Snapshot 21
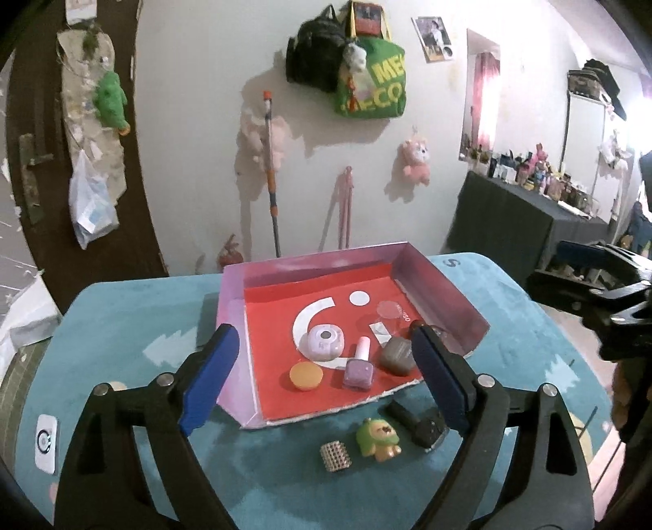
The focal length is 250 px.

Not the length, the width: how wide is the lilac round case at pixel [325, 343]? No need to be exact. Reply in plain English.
Roughly 45 mm.

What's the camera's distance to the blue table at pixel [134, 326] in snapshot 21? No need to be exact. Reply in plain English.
Depth: 317 mm.

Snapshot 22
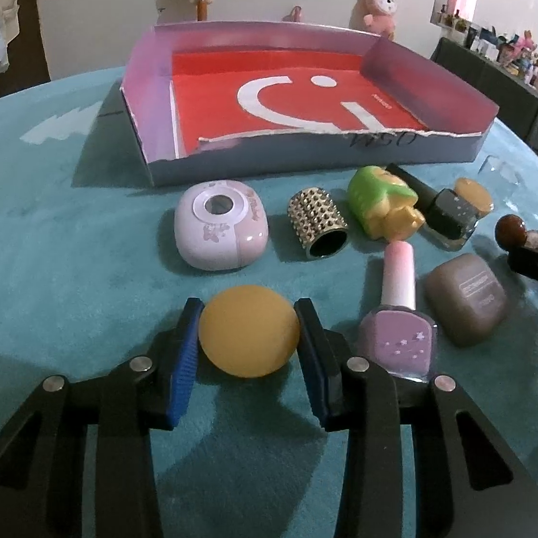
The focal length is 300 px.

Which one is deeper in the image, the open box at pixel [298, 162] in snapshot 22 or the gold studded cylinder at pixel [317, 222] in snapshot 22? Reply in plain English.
I think the open box.

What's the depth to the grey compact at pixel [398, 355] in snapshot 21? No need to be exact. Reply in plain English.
286 mm from the camera.

